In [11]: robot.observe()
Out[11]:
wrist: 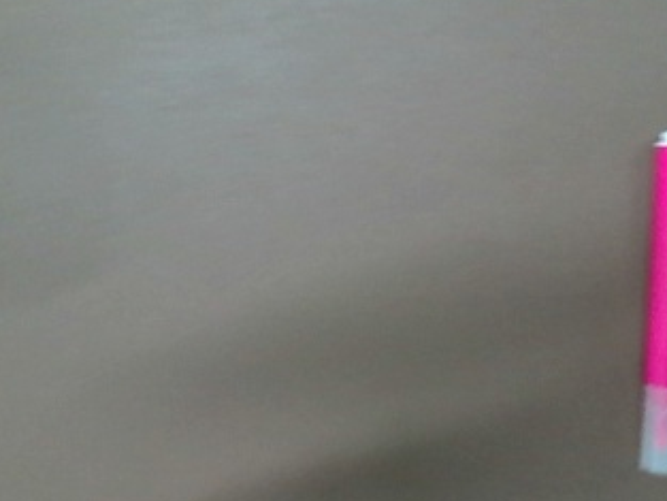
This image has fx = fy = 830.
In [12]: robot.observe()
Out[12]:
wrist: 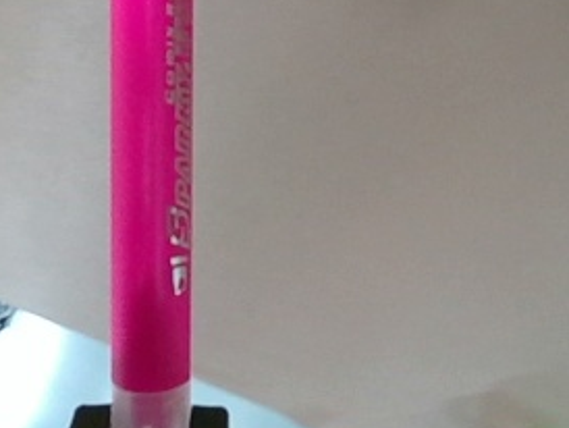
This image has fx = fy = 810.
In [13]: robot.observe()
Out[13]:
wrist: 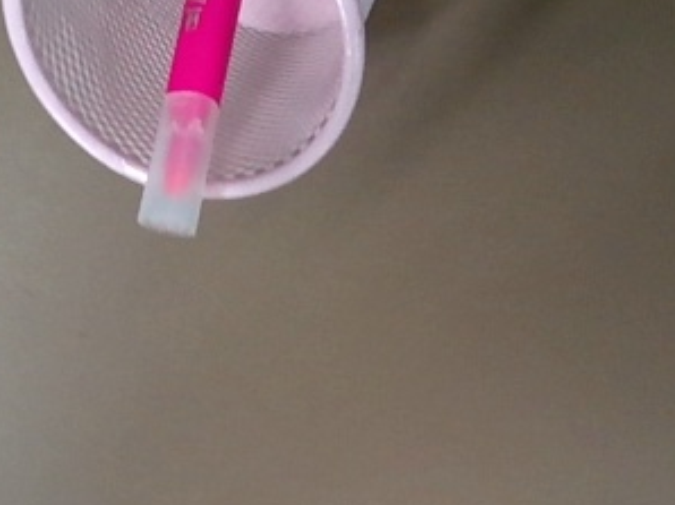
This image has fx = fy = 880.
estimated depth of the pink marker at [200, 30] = 213 mm
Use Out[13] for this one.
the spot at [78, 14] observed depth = 223 mm
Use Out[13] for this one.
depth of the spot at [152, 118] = 240 mm
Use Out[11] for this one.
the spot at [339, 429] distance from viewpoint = 315 mm
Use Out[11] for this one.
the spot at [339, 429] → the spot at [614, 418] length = 109 mm
